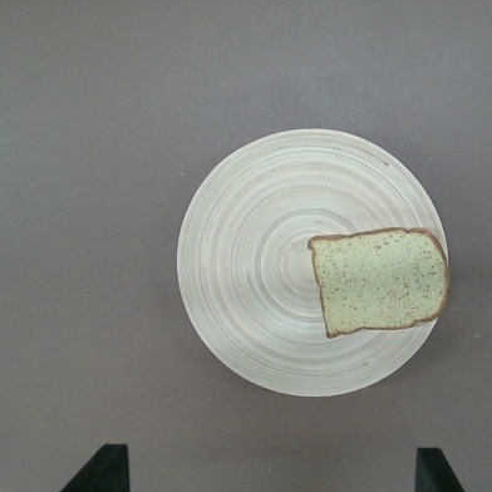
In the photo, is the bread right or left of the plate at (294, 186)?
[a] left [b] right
b
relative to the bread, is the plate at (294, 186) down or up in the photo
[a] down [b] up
b
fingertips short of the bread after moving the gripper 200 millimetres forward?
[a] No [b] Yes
b
